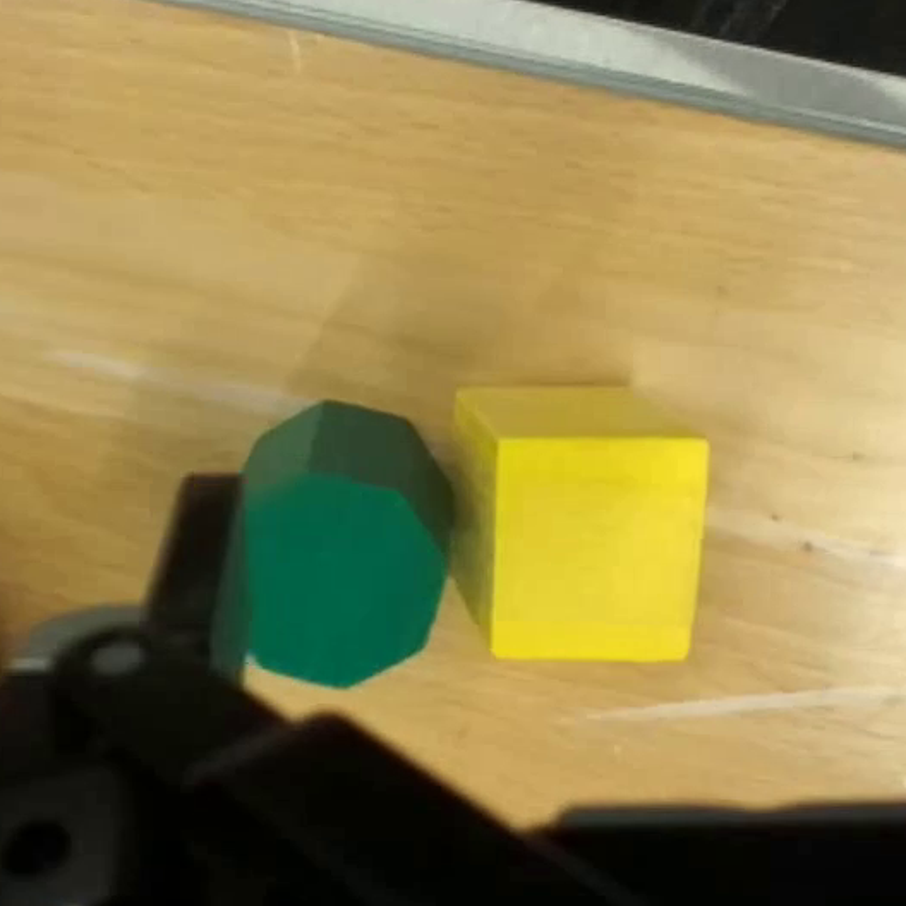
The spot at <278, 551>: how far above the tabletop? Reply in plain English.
Its height is 39 mm.
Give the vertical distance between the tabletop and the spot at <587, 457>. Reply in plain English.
It's 33 mm up.
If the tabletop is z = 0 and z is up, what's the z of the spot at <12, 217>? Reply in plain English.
It's 0 mm up.
